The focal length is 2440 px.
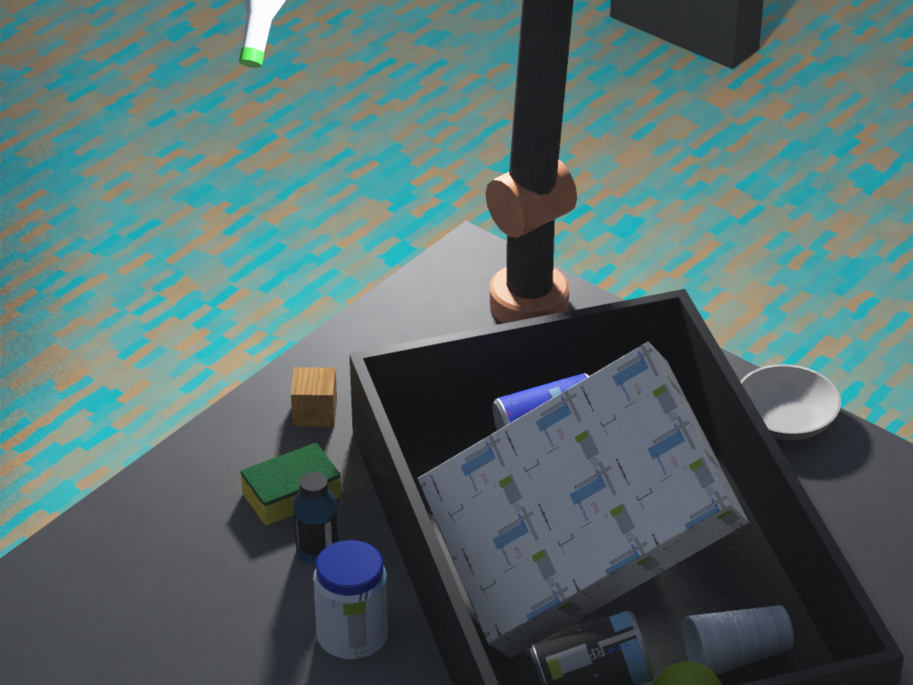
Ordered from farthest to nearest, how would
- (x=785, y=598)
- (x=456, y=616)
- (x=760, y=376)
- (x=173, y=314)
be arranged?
(x=173, y=314)
(x=760, y=376)
(x=785, y=598)
(x=456, y=616)

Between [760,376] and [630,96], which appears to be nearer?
[760,376]

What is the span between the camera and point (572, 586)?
2.463 metres

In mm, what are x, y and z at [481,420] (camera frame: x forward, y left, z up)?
(2815, -29, -90)

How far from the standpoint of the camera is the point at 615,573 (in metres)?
2.455

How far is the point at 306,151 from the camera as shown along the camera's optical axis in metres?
4.275

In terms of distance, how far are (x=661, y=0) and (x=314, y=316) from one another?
1018 mm

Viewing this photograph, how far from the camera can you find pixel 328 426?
281.2cm

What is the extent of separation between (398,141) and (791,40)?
79.3 centimetres

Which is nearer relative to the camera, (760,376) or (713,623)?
(713,623)

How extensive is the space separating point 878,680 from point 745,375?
21.15 inches

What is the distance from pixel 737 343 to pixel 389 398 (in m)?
1.215

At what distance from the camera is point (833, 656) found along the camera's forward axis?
99.52 inches

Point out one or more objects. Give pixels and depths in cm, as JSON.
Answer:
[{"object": "bottle", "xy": [314, 517], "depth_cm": 259.3}, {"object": "box", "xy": [580, 501], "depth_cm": 249.5}]

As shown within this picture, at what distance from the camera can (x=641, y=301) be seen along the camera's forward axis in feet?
9.172

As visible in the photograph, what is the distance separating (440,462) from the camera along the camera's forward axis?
2.760 metres

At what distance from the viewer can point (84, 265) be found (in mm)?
4027

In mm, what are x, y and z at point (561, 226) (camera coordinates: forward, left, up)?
(4102, -176, 194)
